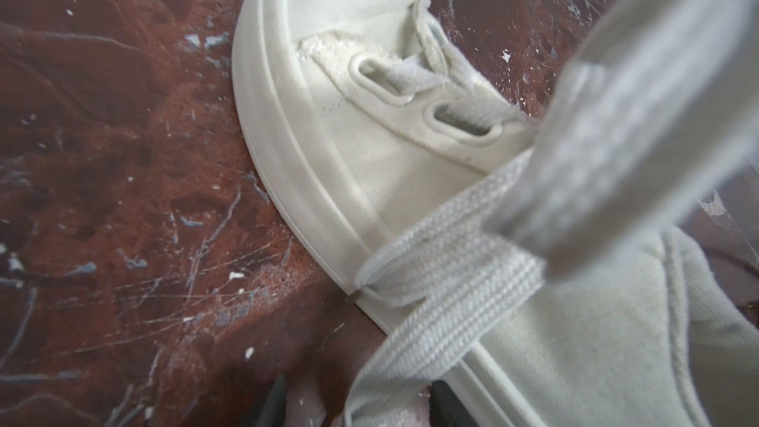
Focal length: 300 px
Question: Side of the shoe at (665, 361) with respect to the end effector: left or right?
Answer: right

